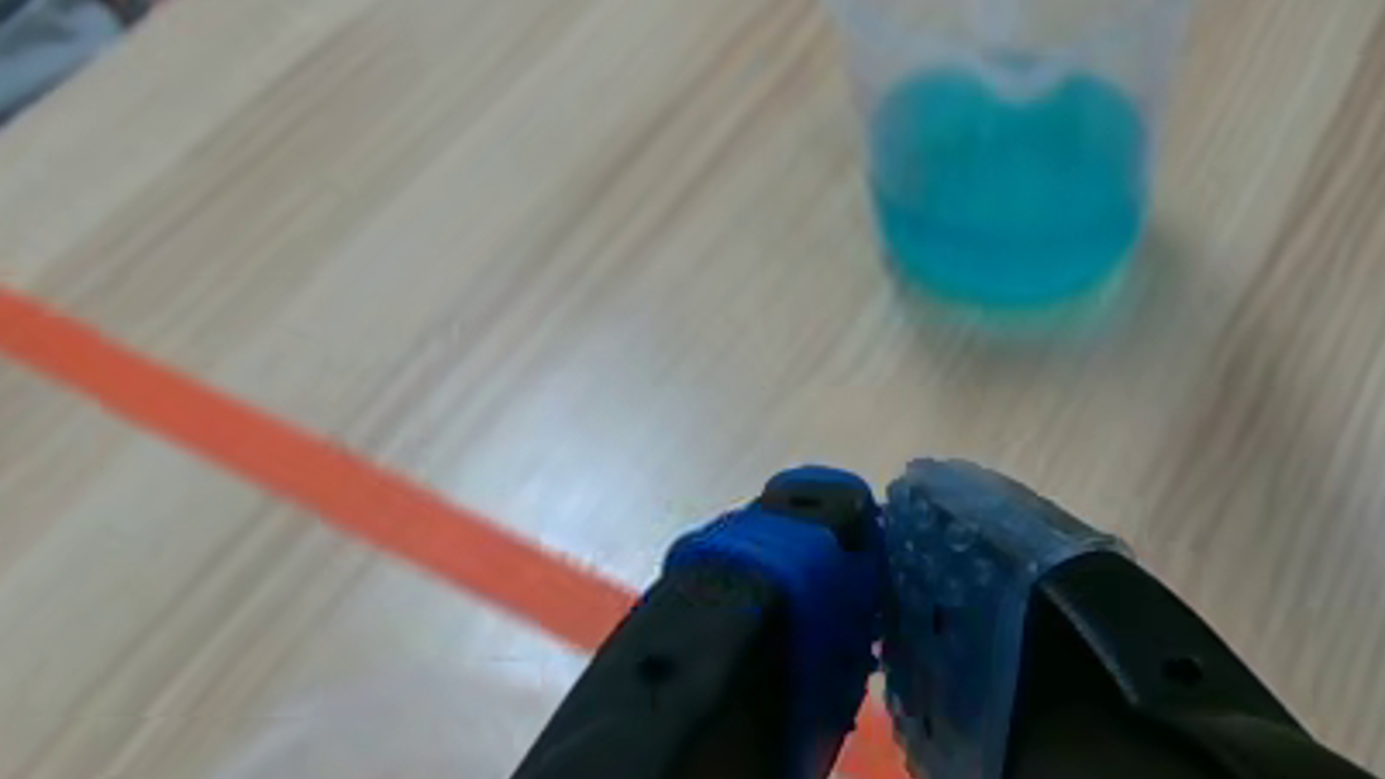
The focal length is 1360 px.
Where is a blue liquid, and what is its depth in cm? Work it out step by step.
Position in the image: (1011, 201)
Edges: (873, 187), (1145, 187)
Span in pixels = 1145 − 873 = 272 px
Real span ≈ 7.1 cm
Distance from the camera = focal length × real span ÷ span in pixels = 1360 × 7.1 ÷ 272 = 35.5 cm
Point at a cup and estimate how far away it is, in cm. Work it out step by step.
Position in the image: (1011, 12)
Edges: (844, 37), (1163, 110)
Span in pixels = √((1163 − 844)² + (110 − 37)²) = 327 px
Real span ≈ 8.3 cm
Distance from the camera = focal length × real span ÷ span in pixels = 1360 × 8.3 ÷ 327 = 34.5 cm
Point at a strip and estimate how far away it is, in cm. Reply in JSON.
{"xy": [384, 508], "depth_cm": 34.8}
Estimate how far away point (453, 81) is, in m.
0.458
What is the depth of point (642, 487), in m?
0.347
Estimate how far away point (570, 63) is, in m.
0.459
